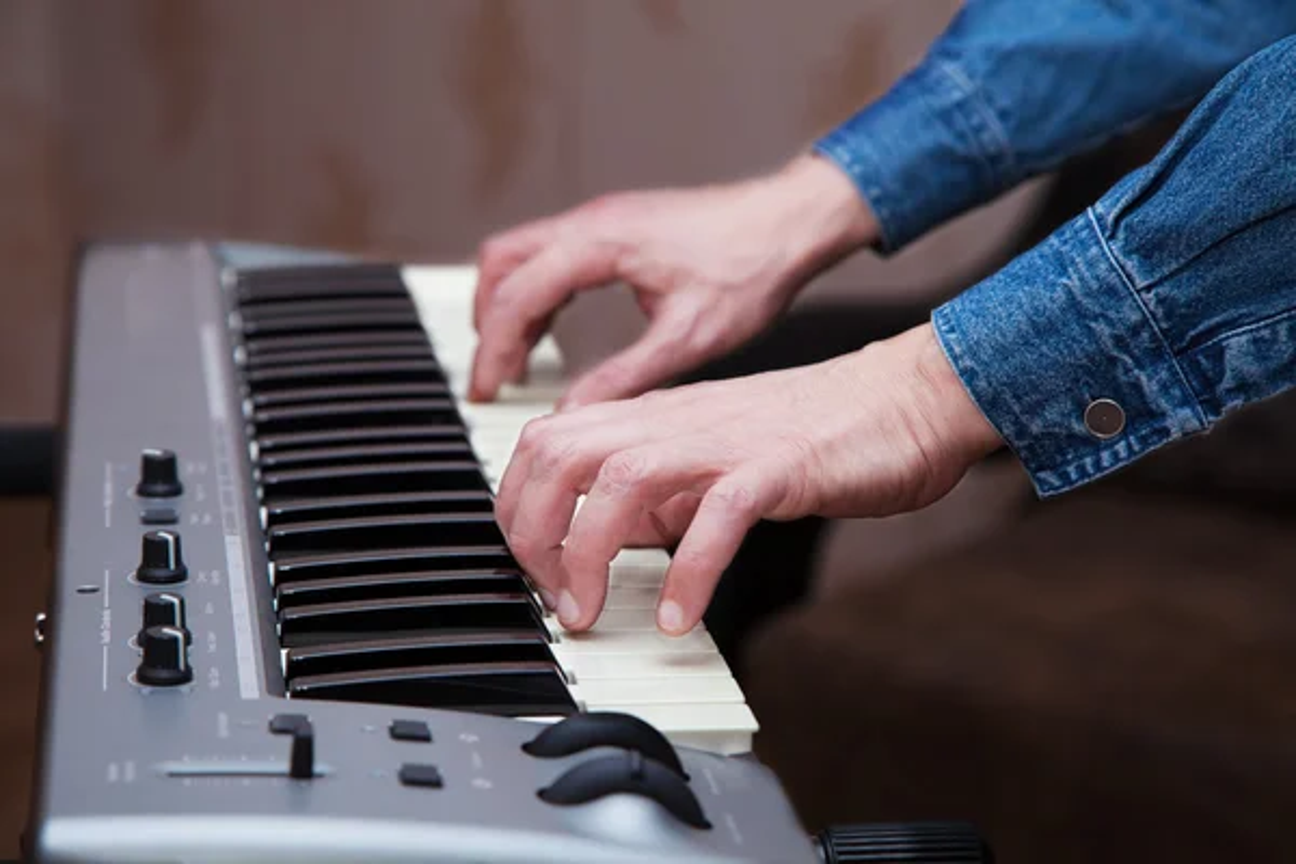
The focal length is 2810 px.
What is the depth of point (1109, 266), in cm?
106.2
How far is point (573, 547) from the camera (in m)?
1.025
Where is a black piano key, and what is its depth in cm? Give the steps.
Position in the image: (450, 687)
Edge pixels: (290, 685), (569, 692)
Apparent span = √((569 - 290)² + (692 - 685)²) = 279 px
True span ≈ 9.6 cm
Depth = focal length × true span / apparent span = 2810 × 9.6 / 279 = 96.7 cm
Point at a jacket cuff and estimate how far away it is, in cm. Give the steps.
Position in the image: (1068, 361)
Edge pixels: (999, 273), (1139, 456)
Apparent span = √((1139 - 999)² + (456 - 273)²) = 230 px
True span ≈ 8.9 cm
Depth = focal length × true span / apparent span = 2810 × 8.9 / 230 = 108.7 cm
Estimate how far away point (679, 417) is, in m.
1.070
